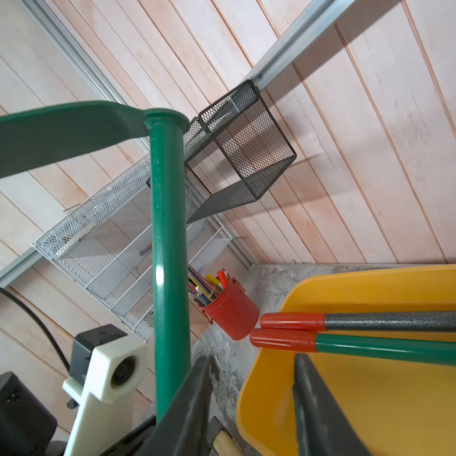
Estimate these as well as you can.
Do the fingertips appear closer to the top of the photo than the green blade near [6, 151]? No.
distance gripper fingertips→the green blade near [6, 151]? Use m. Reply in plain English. The green blade near [6, 151] sits 0.178 m from the gripper's fingertips.
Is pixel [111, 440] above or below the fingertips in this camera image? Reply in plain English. In the camera image, pixel [111, 440] is below the fingertips.
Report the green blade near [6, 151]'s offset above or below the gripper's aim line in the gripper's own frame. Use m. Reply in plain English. In gripper coordinates, the vertical correction needed to align with the green blade near [6, 151] is 0.058 m up.
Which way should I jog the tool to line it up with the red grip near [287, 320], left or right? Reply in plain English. In this image, the red grip near [287, 320] sits on the gripper's right.
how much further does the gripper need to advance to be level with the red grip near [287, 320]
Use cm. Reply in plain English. Ignoring sideways offset, the red grip near [287, 320] is ahead of the fingertips along the gripper's axis by 22.7 cm.
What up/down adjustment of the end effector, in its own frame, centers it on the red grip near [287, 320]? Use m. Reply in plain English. For the arm to point straight at the red grip near [287, 320], its up/down shift in the tool frame is 0.210 m down.
